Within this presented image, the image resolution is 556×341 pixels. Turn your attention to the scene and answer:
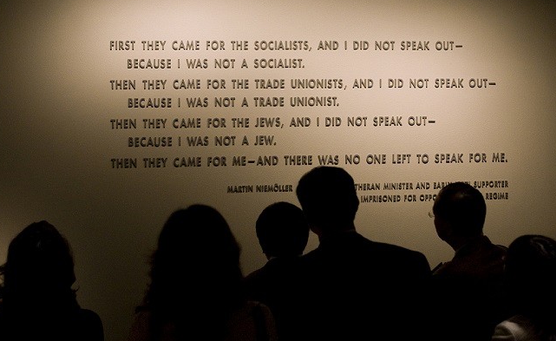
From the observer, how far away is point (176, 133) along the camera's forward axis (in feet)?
13.6

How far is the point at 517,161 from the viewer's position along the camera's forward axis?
4.47 meters

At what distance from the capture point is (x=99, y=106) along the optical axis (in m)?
4.13

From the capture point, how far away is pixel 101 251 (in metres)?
4.11

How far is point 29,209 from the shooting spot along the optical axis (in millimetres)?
4086

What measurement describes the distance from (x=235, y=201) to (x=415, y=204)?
4.02ft

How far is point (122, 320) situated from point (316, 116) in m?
1.84

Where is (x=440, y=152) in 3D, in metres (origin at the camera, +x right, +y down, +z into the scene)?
(1.12, -0.13, 4.39)

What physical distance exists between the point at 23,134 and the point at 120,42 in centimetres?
85

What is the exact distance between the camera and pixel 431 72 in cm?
442

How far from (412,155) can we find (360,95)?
542 millimetres

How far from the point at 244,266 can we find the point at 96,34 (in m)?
1.80

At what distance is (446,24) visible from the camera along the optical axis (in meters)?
4.44

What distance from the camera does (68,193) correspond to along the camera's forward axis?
410 cm

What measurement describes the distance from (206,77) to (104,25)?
740 millimetres

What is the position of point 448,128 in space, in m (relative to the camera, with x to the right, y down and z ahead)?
(1.17, -0.29, 4.41)

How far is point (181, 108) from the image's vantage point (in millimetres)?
4163

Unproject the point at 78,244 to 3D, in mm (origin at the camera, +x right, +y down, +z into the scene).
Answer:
(-1281, 474, 4096)
